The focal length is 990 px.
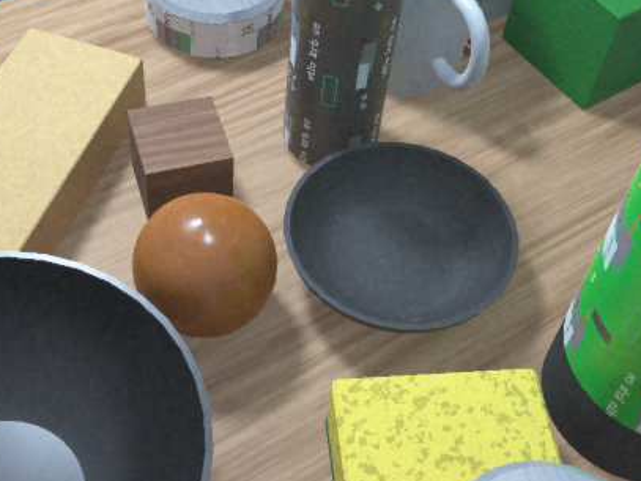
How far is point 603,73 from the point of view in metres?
0.566

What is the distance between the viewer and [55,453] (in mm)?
428

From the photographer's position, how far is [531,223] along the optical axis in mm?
532

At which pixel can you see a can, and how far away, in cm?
(342, 32), 46.0 cm

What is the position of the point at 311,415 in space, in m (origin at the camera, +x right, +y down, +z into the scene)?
(-0.004, 0.079, 0.453)

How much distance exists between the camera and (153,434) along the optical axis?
41.6cm

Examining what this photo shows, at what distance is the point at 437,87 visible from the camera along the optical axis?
587 millimetres

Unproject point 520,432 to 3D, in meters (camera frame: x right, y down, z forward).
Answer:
(0.083, 0.080, 0.416)

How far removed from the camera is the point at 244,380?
461 mm

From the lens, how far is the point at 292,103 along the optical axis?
1.693ft

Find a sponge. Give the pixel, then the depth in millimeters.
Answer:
(426, 445), 409 millimeters

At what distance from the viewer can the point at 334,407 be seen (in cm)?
41.8
